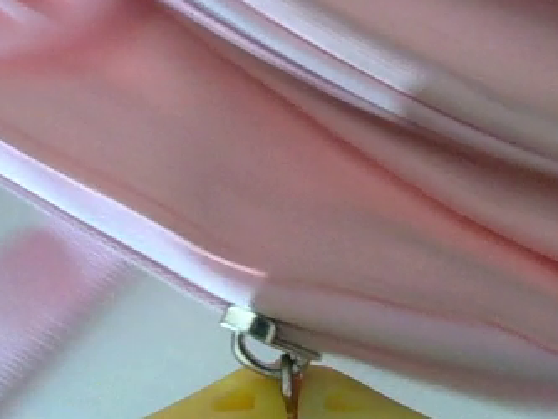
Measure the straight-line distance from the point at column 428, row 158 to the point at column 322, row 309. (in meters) About 0.031 m, straight-line.
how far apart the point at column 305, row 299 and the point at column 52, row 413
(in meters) Roughly 0.101 m.
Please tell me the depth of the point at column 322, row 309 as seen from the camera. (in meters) Roughly 0.102 m.
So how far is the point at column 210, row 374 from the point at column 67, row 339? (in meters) It's about 0.038 m.
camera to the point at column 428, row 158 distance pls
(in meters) 0.110 m, roughly.
